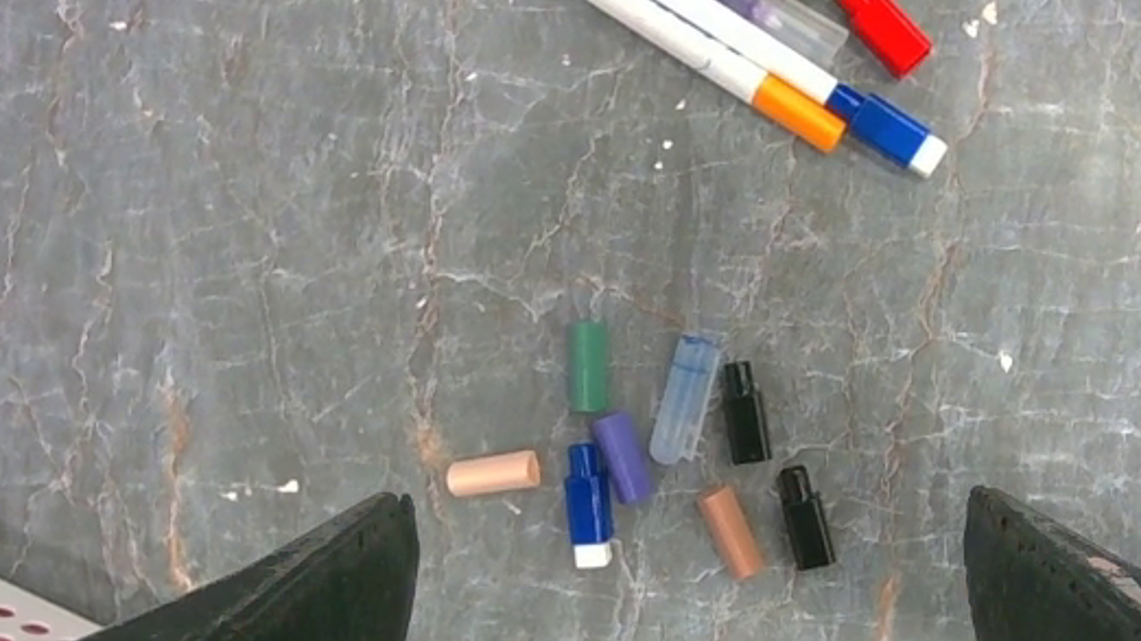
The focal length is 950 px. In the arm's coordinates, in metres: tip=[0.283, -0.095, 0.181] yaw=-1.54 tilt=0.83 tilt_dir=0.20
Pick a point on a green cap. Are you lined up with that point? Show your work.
Green cap: pixel (589, 364)
Spot straight below the gripper: (783, 418)
Error right in the image ≈ -0.064 m
Error up in the image ≈ 0.019 m
Image right, in the arm's axes = (cos(yaw), sin(yaw)) = (cos(-1.54), sin(-1.54)) = (0.031, -1.000)
Image up, in the arm's axes = (-sin(yaw), cos(yaw)) = (1.000, 0.031)
Move = error right × image right + error up × image up = -0.064 × (0.031, -1.000) + 0.019 × (1.000, 0.031) = (0.017, 0.065) m
New position = tip + move = (0.283, -0.095) + (0.017, 0.065) = (0.300, -0.030) m
Length of the move = √(0.017² + 0.065²) = 0.067 m
Lined up (within 0.02 m)? 0.067 ≥ 0.02, so no
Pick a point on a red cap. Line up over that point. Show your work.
Red cap: pixel (881, 29)
Spot straight below the gripper: (783, 418)
Error right in the image ≈ 0.032 m
Error up in the image ≈ 0.123 m
Image right, in the arm's axes = (cos(yaw), sin(yaw)) = (cos(-1.54), sin(-1.54)) = (0.031, -1.000)
Image up, in the arm's axes = (-sin(yaw), cos(yaw)) = (1.000, 0.031)
Move = error right × image right + error up × image up = 0.032 × (0.031, -1.000) + 0.123 × (1.000, 0.031) = (0.124, -0.028) m
New position = tip + move = (0.283, -0.095) + (0.124, -0.028) = (0.407, -0.123) m
Length of the move = √(0.124² + (-0.028)²) = 0.127 m
Already lined up (within 0.02 m)? 0.127 ≥ 0.02, so no
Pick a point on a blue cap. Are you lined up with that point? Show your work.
Blue cap: pixel (886, 130)
Spot straight below the gripper: (783, 418)
Error right in the image ≈ 0.033 m
Error up in the image ≈ 0.092 m
Image right, in the arm's axes = (cos(yaw), sin(yaw)) = (cos(-1.54), sin(-1.54)) = (0.031, -1.000)
Image up, in the arm's axes = (-sin(yaw), cos(yaw)) = (1.000, 0.031)
Move = error right × image right + error up × image up = 0.033 × (0.031, -1.000) + 0.092 × (1.000, 0.031) = (0.093, -0.030) m
New position = tip + move = (0.283, -0.095) + (0.093, -0.030) = (0.376, -0.125) m
Length of the move = √(0.093² + (-0.030)²) = 0.098 m
Lined up (within 0.02 m)? 0.098 ≥ 0.02, so no
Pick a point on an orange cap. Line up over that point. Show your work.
Orange cap: pixel (805, 114)
Spot straight below the gripper: (783, 418)
Error right in the image ≈ 0.008 m
Error up in the image ≈ 0.098 m
Image right, in the arm's axes = (cos(yaw), sin(yaw)) = (cos(-1.54), sin(-1.54)) = (0.031, -1.000)
Image up, in the arm's axes = (-sin(yaw), cos(yaw)) = (1.000, 0.031)
Move = error right × image right + error up × image up = 0.008 × (0.031, -1.000) + 0.098 × (1.000, 0.031) = (0.098, -0.005) m
New position = tip + move = (0.283, -0.095) + (0.098, -0.005) = (0.381, -0.100) m
Length of the move = √(0.098² + (-0.005)²) = 0.098 m
Already lined up (within 0.02 m)? 0.098 ≥ 0.02, so no
